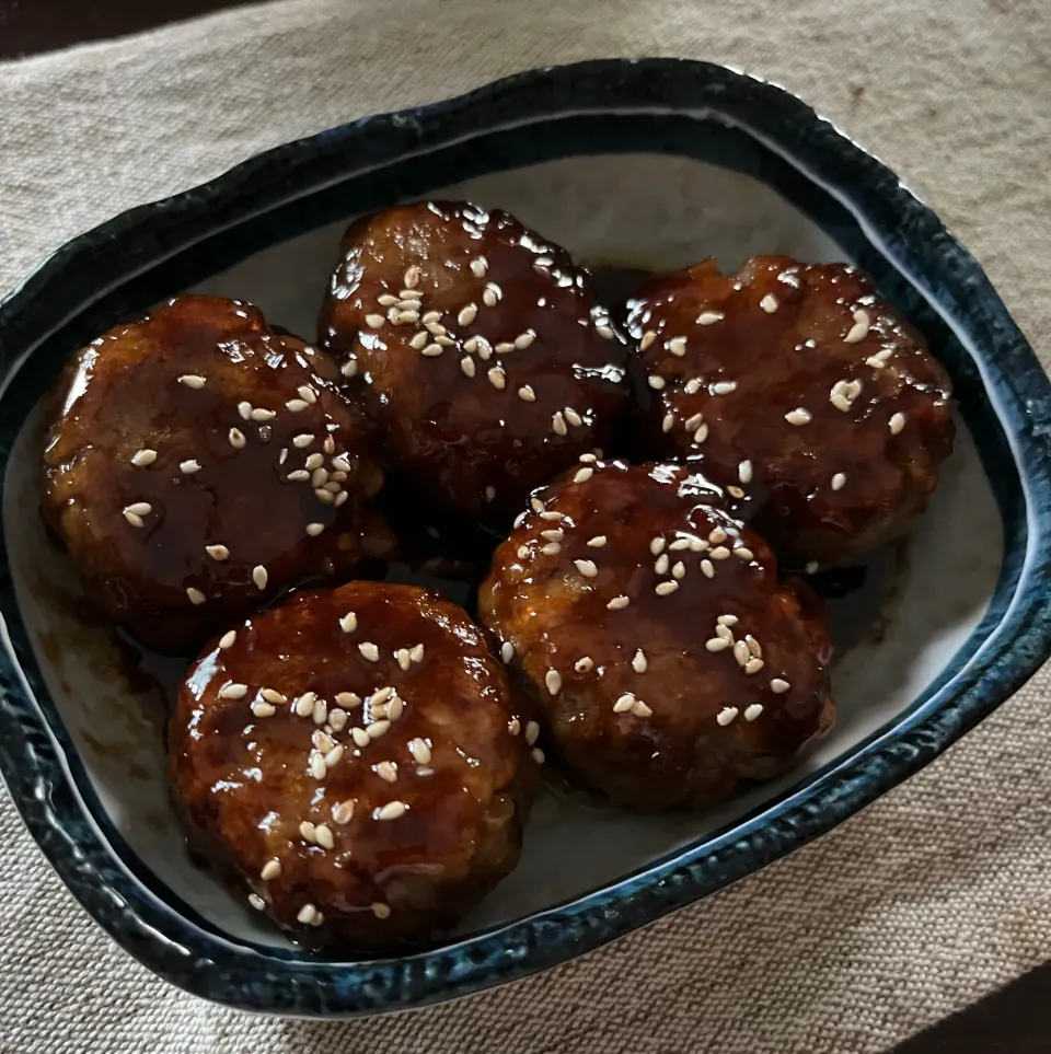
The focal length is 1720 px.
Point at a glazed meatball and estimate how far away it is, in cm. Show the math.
Position in the image: (353, 763)
Edge pixels: (247, 622), (464, 911)
Size in the image = √((464 − 247)² + (911 − 622)²) = 361 px
True size ≈ 4.7 cm
Distance from the camera = focal length × true size ÷ size in the image = 1720 × 4.7 ÷ 361 = 22.4 cm
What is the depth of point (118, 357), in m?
0.237
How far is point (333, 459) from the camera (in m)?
0.241
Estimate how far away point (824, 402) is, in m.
0.248
